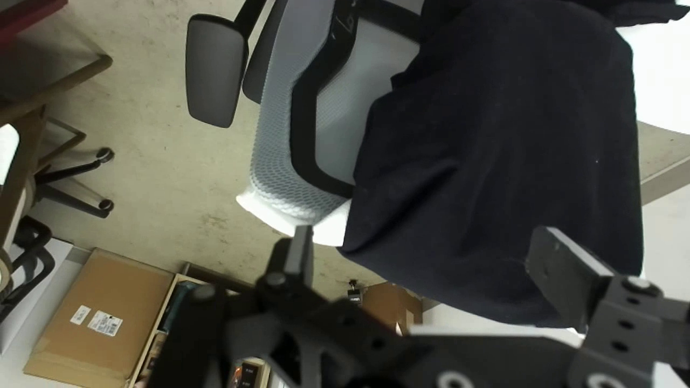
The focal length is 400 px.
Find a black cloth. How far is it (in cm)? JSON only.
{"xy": [502, 151], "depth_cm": 21.8}
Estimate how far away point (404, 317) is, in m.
2.501
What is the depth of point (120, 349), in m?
2.531
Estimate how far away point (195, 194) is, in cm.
217.2
